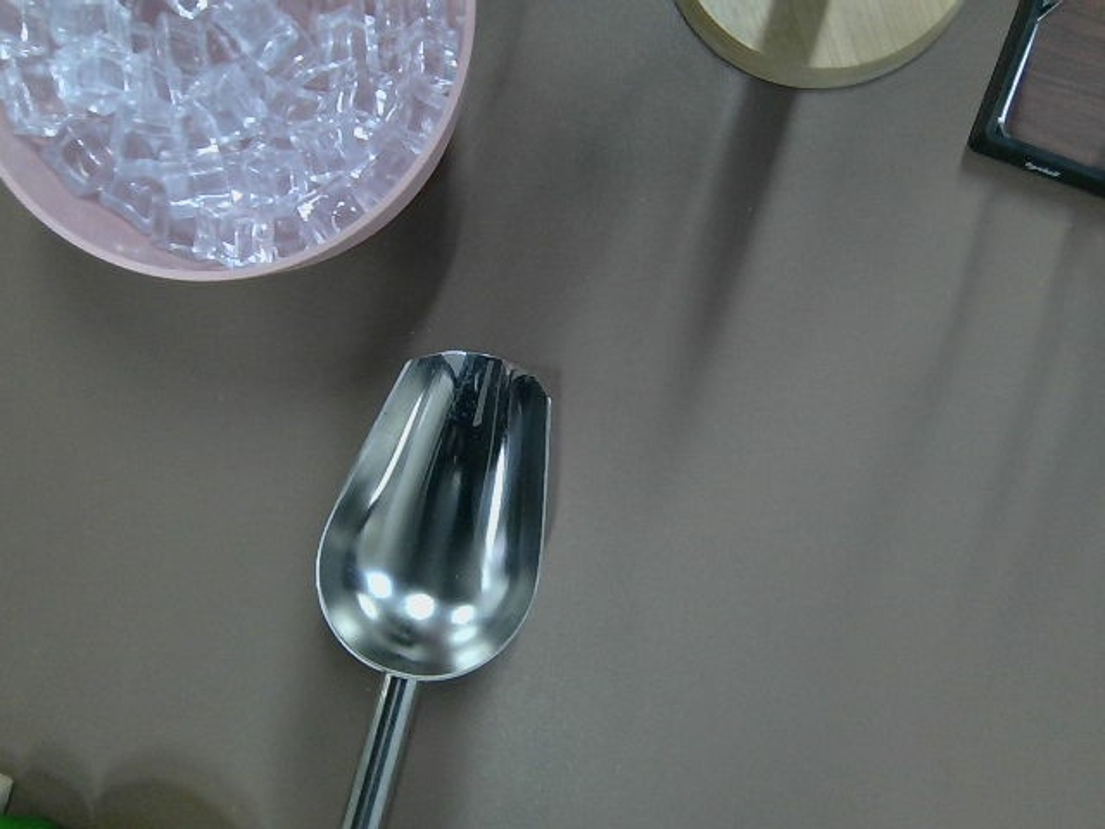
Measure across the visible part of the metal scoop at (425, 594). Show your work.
Physical size ~ 9.6 cm
Opposite edges: (317, 552), (516, 631)
Size in pixels = sqrt((516 - 317)**2 + (631 - 552)**2) = 214 px
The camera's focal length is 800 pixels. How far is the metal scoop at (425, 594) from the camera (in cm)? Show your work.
Distance = focal length * physical size / size in pixels = 800 * 9.6 / 214 = 35.9 cm
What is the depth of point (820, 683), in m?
0.39
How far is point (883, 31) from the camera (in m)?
0.37
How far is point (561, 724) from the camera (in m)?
0.39
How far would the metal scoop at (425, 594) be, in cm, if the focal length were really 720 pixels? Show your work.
Distance = focal length * physical size / size in pixels = 720 * 9.6 / 214 = 32.3 cm
